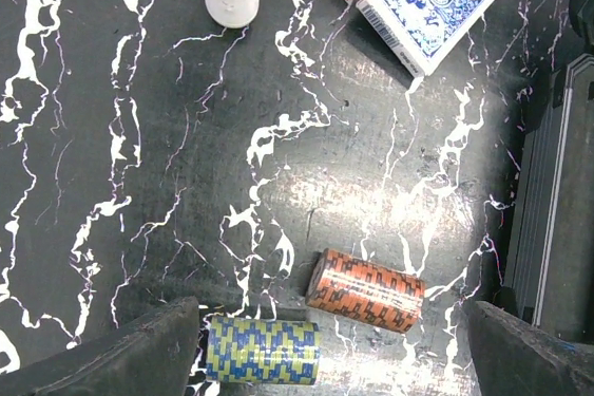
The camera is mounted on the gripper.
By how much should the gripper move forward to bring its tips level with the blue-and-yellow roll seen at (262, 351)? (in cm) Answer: 4.6 cm.
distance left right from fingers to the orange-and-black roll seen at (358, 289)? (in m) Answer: 0.014 m to the right.
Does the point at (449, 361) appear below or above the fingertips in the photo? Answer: Below.
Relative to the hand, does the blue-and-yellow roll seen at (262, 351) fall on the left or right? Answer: Left.
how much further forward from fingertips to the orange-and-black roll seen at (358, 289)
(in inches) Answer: 3.2 in.
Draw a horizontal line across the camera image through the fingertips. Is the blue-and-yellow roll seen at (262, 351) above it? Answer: No.
